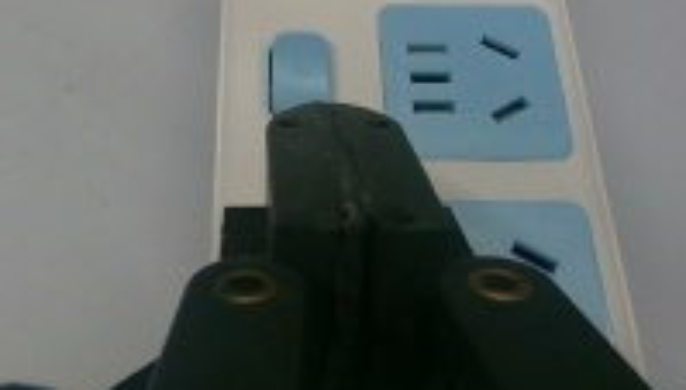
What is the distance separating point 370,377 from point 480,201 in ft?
0.206

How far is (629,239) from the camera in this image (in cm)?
16.9

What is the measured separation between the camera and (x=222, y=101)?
0.458ft

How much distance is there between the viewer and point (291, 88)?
0.140m

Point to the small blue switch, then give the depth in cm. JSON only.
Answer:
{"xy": [301, 70], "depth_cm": 14.1}

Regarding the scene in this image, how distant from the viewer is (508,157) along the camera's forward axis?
14.0 centimetres

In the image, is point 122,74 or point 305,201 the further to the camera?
point 122,74

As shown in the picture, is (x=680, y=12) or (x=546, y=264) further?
(x=680, y=12)

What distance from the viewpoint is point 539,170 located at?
13.9 centimetres

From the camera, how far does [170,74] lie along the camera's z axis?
0.568 ft

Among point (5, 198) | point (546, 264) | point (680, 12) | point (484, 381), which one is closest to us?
point (484, 381)

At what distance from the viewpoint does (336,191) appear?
0.276ft

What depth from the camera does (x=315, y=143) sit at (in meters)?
0.093

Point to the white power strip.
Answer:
[405,108]

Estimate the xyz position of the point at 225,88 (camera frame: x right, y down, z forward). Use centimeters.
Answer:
(-2.3, -2.0, 14.1)

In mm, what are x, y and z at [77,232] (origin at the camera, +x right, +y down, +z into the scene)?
(-57, 8, 156)

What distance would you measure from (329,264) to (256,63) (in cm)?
7.4

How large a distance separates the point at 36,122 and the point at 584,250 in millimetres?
118

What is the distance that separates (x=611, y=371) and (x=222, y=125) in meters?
0.089
